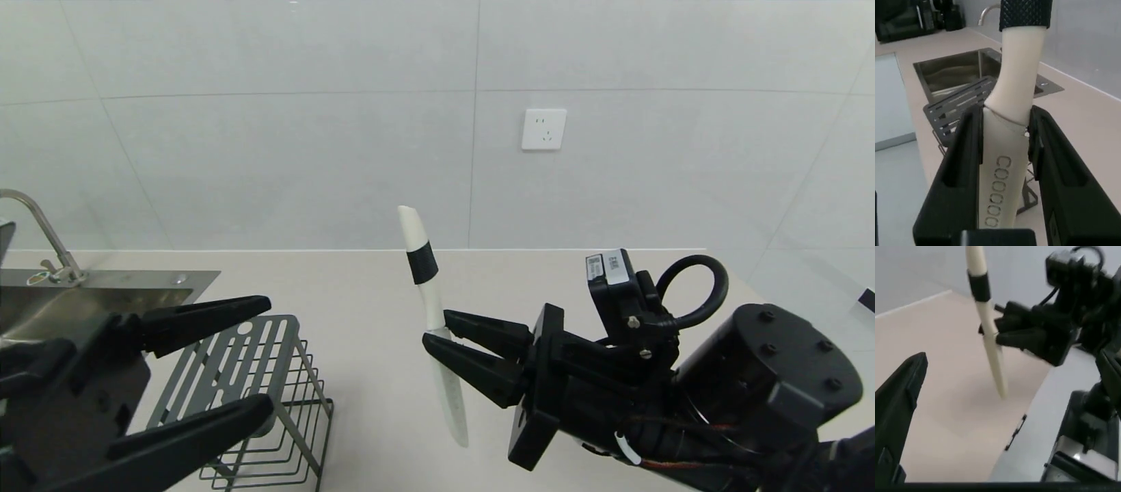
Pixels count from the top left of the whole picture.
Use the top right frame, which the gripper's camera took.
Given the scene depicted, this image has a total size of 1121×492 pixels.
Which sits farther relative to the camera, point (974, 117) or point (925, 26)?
point (925, 26)

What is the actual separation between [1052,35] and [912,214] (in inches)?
47.13

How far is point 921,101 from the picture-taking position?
85.9cm

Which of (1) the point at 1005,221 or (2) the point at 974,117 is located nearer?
(2) the point at 974,117

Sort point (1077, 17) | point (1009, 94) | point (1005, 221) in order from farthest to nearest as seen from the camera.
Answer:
point (1077, 17) > point (1005, 221) > point (1009, 94)

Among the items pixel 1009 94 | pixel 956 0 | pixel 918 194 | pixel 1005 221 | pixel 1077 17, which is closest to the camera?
pixel 1009 94

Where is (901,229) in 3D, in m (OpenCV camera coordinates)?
(-0.529, 0.581, 1.321)

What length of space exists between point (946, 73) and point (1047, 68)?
500 millimetres

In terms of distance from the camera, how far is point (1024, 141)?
119 mm

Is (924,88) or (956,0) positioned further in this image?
(956,0)

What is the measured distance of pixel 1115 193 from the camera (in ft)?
1.408

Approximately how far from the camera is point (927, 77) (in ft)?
3.647

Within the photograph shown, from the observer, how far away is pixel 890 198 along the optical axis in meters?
1.509

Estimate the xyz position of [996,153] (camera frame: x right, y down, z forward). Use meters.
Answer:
(-0.001, 0.015, 0.117)

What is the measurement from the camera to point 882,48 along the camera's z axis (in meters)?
1.692

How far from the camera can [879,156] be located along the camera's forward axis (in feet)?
6.129

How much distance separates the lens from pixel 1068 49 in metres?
0.924

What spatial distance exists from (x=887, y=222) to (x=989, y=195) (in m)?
1.487

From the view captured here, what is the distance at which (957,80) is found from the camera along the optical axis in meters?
1.109

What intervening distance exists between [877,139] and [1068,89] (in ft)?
5.195

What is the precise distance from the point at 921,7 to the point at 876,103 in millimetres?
775

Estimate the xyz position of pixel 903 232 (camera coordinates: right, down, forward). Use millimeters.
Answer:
(-508, 592, 1300)

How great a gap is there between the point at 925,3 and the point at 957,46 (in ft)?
1.985
